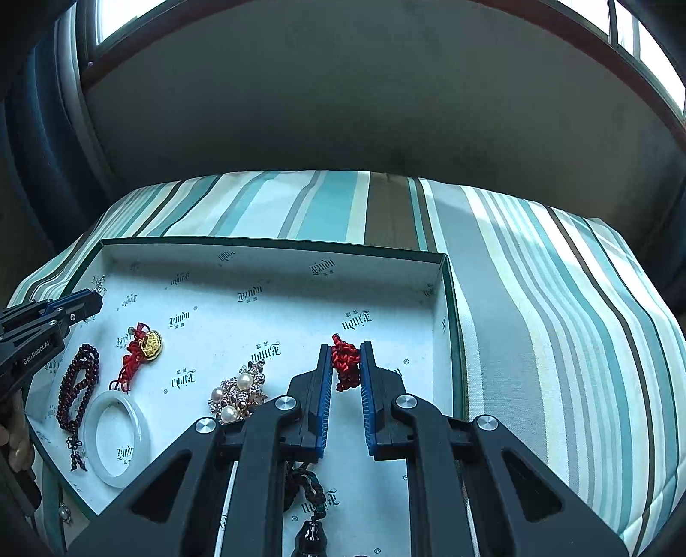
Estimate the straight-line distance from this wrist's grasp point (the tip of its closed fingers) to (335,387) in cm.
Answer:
2.2

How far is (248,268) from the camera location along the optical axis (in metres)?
0.184

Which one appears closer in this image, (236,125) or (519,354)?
(519,354)

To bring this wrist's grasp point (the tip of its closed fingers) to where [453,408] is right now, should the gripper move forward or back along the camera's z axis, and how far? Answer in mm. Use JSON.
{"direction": "back", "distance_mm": 25}

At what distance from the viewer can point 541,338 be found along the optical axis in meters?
0.152

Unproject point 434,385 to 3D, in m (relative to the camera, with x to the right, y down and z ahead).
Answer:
(0.051, 0.055, 0.135)

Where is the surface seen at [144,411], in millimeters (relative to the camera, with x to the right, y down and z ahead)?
(-134, 83, 122)

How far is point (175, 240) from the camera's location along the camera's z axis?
0.585 feet

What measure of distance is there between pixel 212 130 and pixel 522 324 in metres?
0.696

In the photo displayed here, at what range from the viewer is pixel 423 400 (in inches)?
2.97

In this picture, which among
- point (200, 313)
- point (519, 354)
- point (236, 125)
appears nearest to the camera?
point (519, 354)

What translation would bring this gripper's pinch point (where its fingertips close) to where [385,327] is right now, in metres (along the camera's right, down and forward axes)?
(0.024, -0.012, 0.034)

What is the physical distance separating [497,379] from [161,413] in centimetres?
21.6

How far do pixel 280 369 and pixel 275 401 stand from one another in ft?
0.241

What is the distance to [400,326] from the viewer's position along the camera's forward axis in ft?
0.533

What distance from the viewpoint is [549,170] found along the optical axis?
1.529ft

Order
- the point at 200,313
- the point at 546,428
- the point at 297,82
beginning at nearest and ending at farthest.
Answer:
1. the point at 546,428
2. the point at 200,313
3. the point at 297,82

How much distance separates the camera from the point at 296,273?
18.1 cm

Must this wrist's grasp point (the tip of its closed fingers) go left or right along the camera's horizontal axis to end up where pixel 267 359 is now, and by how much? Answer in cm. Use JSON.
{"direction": "left", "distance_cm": 4.8}

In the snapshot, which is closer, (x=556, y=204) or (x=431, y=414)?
(x=431, y=414)

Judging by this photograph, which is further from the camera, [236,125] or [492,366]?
[236,125]

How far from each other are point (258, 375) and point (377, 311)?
0.085 metres

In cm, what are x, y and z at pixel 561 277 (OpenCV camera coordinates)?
(23.0, -1.0, 20.8)

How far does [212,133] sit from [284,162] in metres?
0.203

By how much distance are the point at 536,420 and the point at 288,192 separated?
0.312 metres

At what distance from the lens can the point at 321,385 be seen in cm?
8.8

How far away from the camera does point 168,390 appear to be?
13.4 cm
